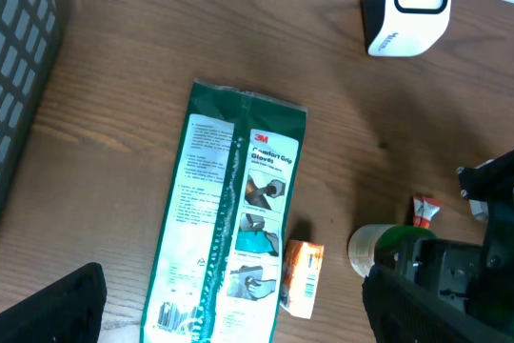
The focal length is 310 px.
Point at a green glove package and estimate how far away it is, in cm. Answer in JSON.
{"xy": [212, 298], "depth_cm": 31.1}
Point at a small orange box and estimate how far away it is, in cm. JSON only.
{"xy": [303, 252], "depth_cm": 32.3}
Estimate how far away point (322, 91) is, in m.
0.412
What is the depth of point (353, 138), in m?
0.407
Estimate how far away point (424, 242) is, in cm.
22.7
